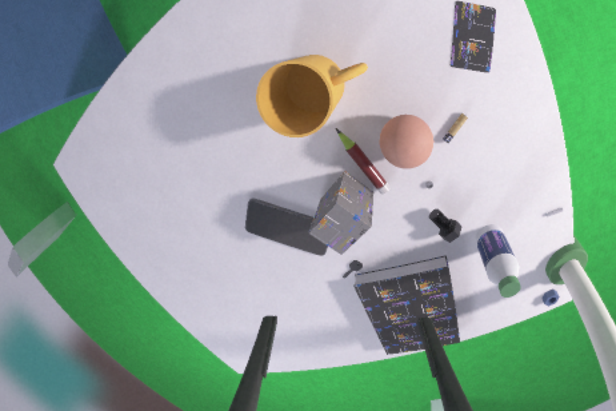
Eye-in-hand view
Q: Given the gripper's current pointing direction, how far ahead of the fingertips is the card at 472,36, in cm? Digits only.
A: 25.4
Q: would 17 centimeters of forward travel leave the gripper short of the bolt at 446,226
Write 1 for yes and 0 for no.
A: 1
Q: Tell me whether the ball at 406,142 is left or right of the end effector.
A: right
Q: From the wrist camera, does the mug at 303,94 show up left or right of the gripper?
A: left
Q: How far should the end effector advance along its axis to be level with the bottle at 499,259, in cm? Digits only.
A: 20.4
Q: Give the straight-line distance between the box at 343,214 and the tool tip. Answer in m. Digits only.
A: 0.223
